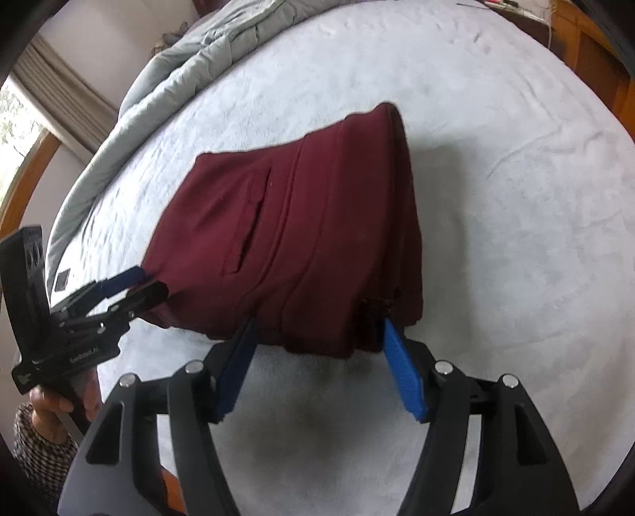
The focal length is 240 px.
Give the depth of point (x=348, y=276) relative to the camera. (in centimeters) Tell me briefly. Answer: Estimated at 13.2 cm.
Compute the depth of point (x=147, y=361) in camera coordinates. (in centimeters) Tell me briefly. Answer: Somewhere near 23.5 cm.
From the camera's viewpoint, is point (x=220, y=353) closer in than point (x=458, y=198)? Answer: yep
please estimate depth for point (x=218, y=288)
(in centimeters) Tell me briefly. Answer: 16.8 cm, roughly.
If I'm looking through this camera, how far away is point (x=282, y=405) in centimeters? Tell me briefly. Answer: I'd say 16.9 cm.
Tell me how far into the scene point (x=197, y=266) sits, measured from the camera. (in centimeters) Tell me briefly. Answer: Roughly 19.2 cm.
